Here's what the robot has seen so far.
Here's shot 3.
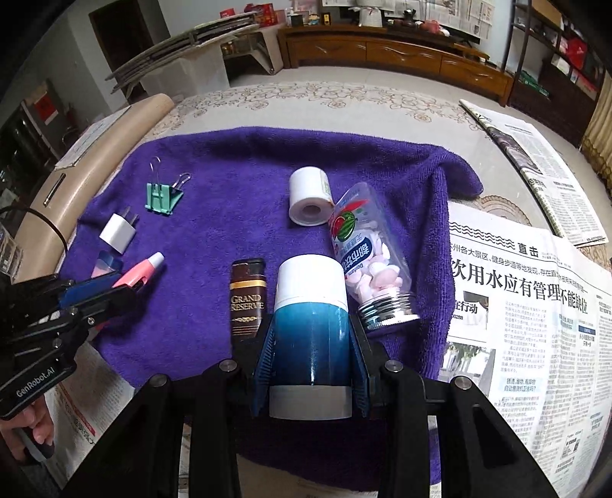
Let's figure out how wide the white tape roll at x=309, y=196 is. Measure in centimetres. 2.7 centimeters.
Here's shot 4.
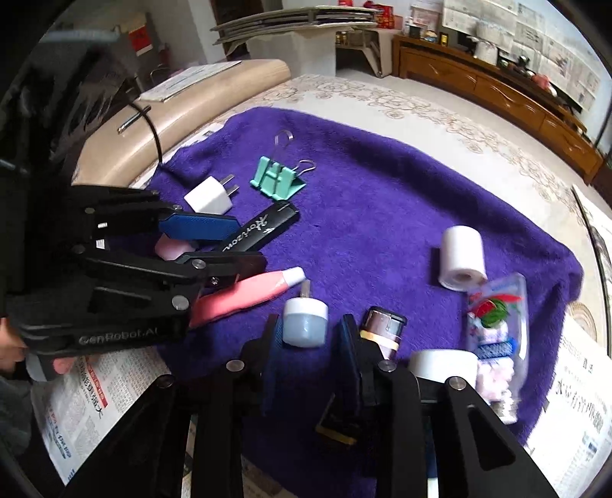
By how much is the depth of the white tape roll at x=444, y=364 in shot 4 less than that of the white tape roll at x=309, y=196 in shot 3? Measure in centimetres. 5.8 centimeters.
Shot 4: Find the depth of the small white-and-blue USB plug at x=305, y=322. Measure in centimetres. 10.8 centimeters.
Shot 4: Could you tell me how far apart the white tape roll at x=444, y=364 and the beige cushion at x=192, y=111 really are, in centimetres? 40.9 centimeters.
